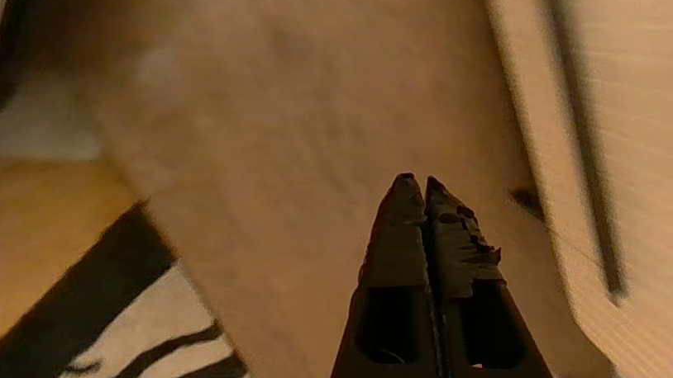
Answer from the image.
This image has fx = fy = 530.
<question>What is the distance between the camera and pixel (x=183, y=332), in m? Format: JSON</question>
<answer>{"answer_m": 0.696}</answer>
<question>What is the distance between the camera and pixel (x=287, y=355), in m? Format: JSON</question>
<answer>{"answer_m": 0.728}</answer>
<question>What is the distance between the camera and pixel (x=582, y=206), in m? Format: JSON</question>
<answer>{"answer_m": 0.500}</answer>
